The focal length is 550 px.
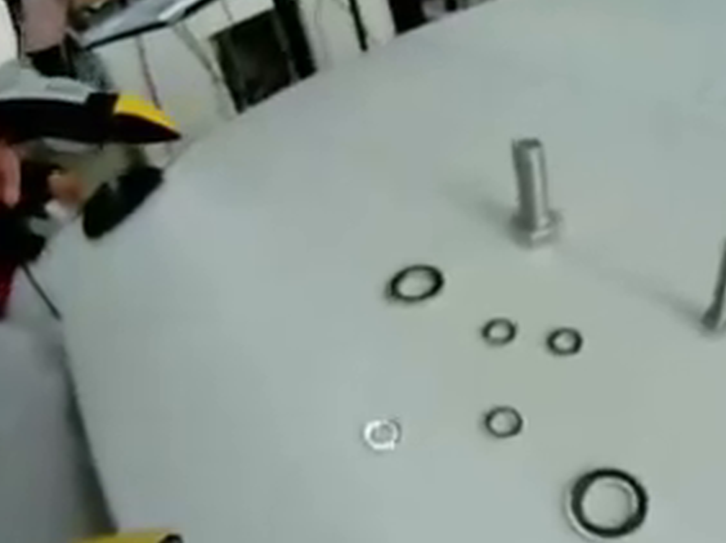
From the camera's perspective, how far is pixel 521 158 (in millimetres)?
294

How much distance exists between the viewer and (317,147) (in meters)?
0.51

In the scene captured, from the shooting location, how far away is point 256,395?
29.9 cm

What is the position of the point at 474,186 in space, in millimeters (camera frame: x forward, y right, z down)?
(389, 80, -62)

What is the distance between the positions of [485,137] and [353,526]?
0.33 meters

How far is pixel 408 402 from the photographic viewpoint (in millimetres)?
265

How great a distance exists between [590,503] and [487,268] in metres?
0.16

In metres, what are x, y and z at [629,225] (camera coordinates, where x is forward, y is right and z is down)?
(0.314, 0.166, -0.031)

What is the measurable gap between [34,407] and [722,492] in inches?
16.57

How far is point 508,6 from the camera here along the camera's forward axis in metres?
0.75

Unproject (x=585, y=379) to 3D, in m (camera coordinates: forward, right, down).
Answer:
(0.243, 0.106, 0.052)

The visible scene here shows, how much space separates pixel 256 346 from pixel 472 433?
0.485 ft

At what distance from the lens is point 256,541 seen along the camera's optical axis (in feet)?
0.76

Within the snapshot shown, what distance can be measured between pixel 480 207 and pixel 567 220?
6.3cm

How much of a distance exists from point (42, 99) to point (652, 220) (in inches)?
15.66

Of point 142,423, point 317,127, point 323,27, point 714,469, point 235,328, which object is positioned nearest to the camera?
point 714,469

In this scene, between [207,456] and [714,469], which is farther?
[207,456]

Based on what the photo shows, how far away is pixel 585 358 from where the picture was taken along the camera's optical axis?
252 millimetres

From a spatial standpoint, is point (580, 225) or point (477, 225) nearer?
point (580, 225)

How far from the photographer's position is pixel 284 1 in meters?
0.94

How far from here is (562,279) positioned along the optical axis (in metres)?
0.30

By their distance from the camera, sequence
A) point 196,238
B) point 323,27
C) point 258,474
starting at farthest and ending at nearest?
point 323,27 > point 196,238 > point 258,474

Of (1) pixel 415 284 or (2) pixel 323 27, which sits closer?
(1) pixel 415 284
